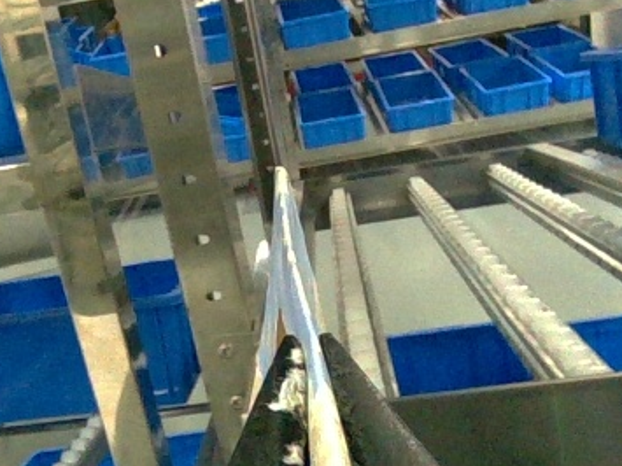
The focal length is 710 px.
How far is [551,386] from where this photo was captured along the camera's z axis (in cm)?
47.0

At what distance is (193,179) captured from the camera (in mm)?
519

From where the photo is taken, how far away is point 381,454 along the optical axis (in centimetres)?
7.5

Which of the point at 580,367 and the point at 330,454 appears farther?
the point at 580,367

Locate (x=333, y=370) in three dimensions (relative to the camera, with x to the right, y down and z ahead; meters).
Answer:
(0.003, 0.017, 0.088)

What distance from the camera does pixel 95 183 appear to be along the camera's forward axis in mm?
517

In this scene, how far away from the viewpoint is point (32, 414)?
1.010 m

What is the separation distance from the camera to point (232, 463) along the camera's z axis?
0.240 ft

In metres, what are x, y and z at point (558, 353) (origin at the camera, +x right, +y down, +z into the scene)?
(0.189, 0.092, 0.569)

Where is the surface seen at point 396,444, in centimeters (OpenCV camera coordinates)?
(0.9, 2.2, 7.7)

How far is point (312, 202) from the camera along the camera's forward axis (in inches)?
48.20

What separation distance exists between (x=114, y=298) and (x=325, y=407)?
1.535ft

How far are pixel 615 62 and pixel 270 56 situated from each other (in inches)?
21.18

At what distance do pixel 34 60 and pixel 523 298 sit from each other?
47.6cm

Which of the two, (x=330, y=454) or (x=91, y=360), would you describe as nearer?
(x=330, y=454)

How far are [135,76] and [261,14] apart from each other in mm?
636

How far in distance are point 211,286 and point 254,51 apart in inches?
22.37

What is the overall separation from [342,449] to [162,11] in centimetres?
44.3

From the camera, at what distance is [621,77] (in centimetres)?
114.0

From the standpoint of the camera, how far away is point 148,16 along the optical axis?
0.471 meters
